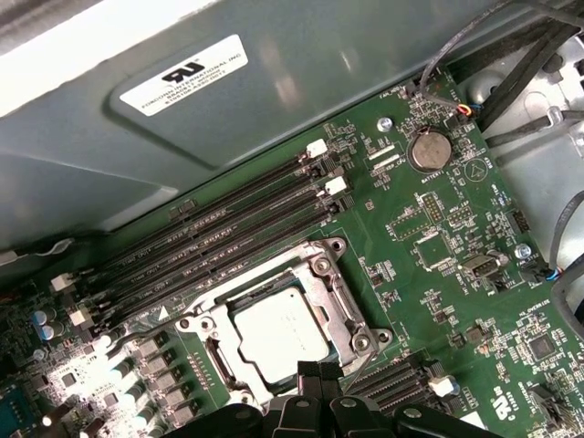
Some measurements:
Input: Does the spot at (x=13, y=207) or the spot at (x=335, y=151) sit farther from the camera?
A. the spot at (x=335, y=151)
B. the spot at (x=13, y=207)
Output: A.
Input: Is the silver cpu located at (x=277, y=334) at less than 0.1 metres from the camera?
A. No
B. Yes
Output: A.
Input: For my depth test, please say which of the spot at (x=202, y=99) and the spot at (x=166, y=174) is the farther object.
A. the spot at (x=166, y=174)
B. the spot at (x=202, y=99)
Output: A.
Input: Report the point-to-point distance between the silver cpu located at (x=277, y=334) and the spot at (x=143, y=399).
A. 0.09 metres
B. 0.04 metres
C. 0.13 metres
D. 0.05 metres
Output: A.
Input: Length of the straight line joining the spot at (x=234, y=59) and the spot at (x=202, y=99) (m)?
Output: 0.02 metres
